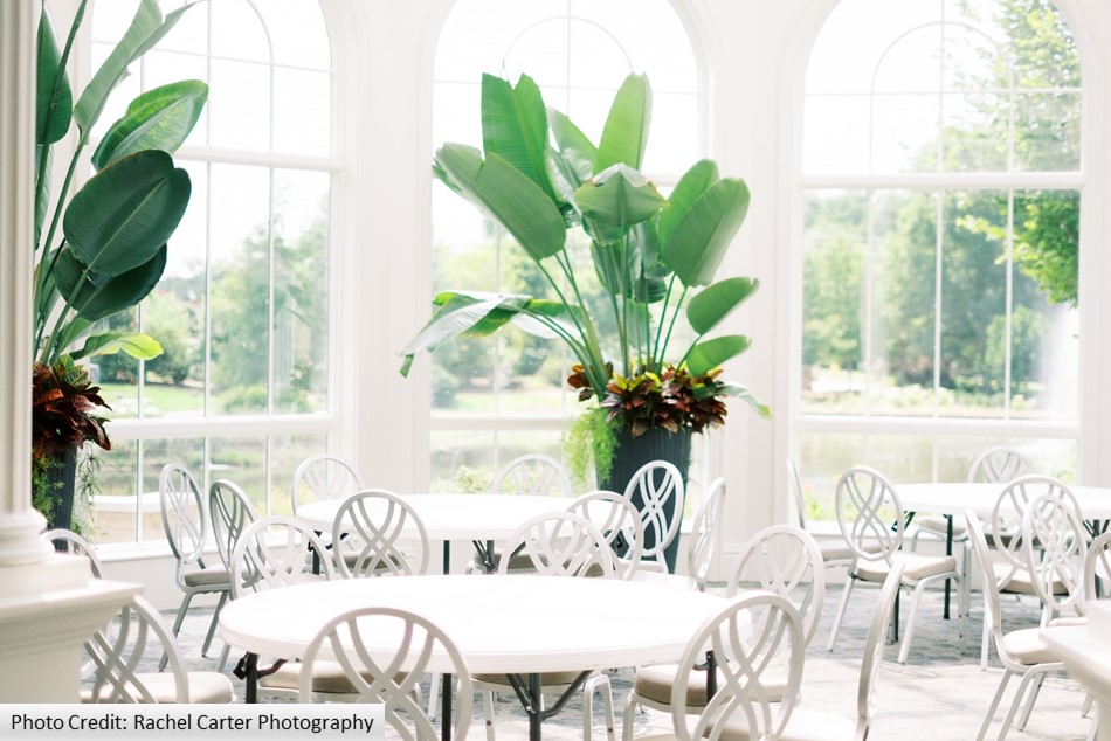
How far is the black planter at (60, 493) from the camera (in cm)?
489.8
